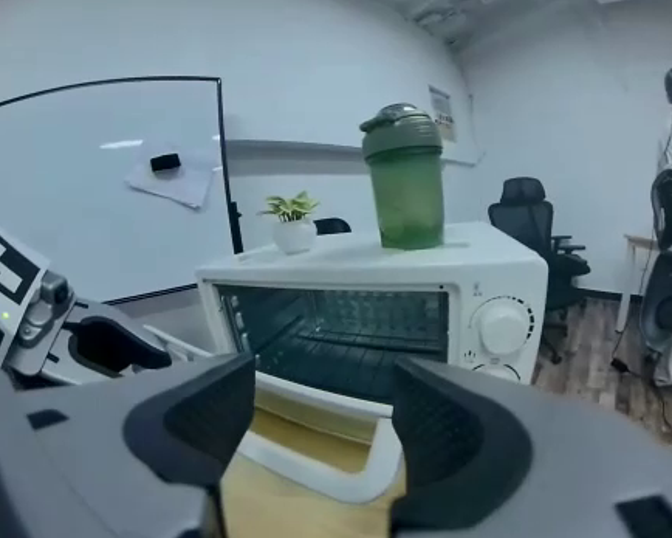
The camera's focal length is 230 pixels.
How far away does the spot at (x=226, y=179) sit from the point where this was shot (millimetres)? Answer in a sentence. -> In this image, the depth of the spot at (x=226, y=179) is roughly 869 mm.
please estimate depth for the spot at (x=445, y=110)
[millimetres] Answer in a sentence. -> From the lens, the spot at (x=445, y=110) is about 1972 mm away.
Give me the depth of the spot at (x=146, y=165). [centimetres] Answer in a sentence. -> From the viewpoint of this photo, the spot at (x=146, y=165) is 67.6 cm away.
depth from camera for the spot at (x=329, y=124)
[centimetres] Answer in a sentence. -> The spot at (x=329, y=124) has a depth from the camera of 128.0 cm.
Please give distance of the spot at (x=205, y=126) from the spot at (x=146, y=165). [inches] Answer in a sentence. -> The segment joining the spot at (x=205, y=126) and the spot at (x=146, y=165) has a length of 11.3 in.
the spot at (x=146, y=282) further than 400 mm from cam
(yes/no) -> yes
